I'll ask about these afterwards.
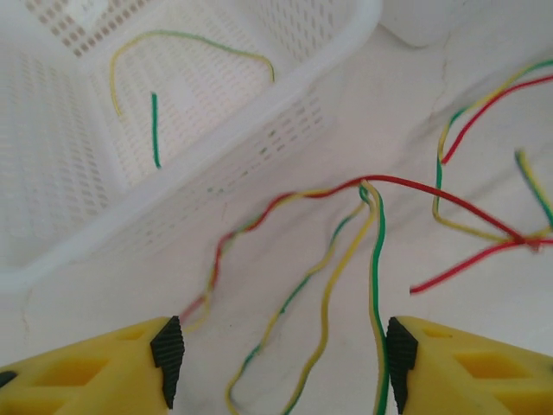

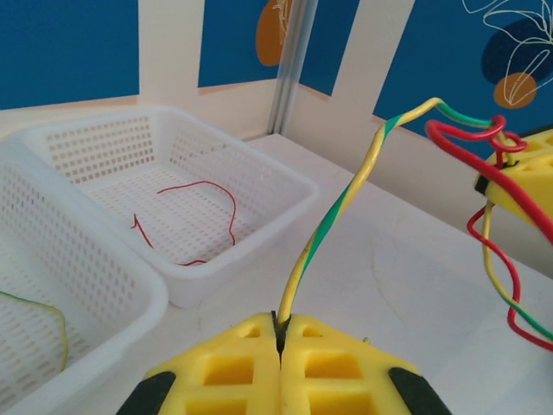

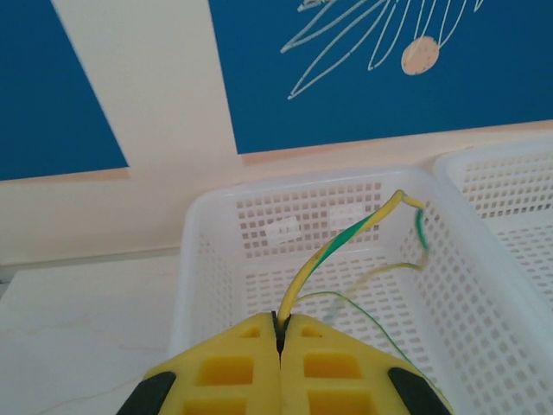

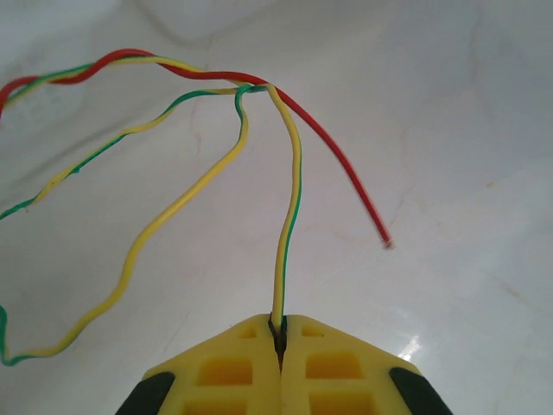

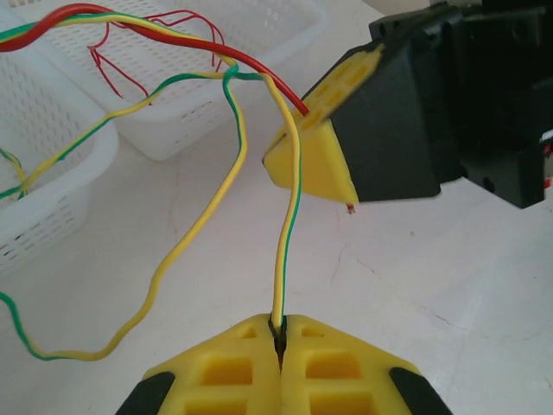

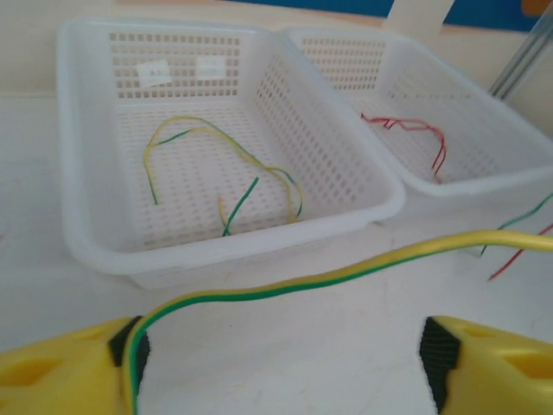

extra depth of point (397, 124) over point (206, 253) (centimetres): 35.4
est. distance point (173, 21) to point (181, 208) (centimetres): 25.0
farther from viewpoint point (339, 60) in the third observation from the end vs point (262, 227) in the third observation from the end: point (339, 60) in the third observation from the end
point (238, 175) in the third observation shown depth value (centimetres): 40.0
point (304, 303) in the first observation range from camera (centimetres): 22.3
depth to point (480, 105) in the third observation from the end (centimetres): 31.7
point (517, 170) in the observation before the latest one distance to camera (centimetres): 11.2
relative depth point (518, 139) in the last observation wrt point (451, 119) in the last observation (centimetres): -7.5
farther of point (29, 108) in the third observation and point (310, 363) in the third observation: point (29, 108) in the third observation
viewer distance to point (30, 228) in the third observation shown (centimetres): 43.4
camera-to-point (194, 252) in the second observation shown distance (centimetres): 45.7
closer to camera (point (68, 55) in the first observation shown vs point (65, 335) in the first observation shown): point (65, 335) in the first observation shown
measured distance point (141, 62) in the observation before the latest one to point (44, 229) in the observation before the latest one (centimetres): 25.4
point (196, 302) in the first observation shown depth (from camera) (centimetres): 24.9
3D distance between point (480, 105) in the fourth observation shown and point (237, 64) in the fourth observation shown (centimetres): 23.0
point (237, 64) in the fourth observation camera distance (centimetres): 26.4
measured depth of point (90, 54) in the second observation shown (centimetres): 47.1
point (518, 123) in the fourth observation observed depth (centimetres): 32.0
